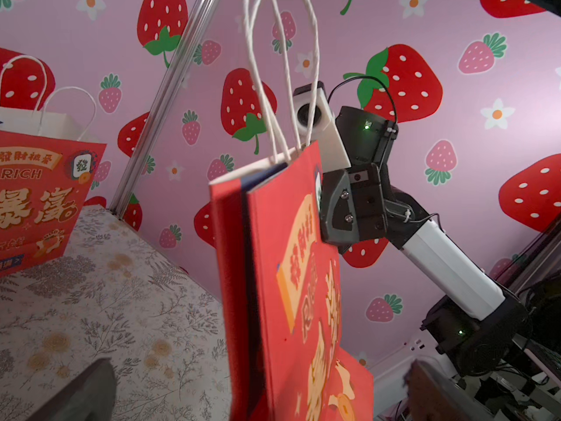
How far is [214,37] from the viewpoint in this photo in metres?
0.796

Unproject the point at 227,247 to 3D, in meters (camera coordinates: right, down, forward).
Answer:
(-0.015, 0.010, 0.081)

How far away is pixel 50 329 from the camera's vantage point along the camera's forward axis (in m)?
0.489

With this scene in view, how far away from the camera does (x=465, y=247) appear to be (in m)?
0.679

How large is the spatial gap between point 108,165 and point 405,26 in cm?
82.9

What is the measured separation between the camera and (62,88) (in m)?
0.587

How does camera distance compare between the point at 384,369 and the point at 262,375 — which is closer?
the point at 262,375

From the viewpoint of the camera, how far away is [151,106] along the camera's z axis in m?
0.829

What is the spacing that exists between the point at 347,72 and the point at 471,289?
51.6 centimetres

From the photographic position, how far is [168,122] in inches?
34.01

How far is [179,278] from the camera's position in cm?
79.2

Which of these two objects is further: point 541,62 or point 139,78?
point 139,78

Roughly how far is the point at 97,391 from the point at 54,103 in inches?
28.65

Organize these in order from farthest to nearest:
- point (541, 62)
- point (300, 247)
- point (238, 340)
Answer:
1. point (541, 62)
2. point (300, 247)
3. point (238, 340)

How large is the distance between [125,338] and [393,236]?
1.677 feet

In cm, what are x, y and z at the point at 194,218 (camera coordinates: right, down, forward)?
(-25.9, 2.3, 87.3)

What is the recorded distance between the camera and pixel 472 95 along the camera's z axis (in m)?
0.636

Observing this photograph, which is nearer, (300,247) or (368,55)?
(300,247)

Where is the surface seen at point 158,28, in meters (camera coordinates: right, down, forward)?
(-0.307, -0.426, 0.714)

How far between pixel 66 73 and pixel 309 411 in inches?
28.85

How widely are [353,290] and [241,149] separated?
0.458 m

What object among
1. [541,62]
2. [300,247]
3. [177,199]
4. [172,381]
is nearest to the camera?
[300,247]

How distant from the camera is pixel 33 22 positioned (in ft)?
1.625
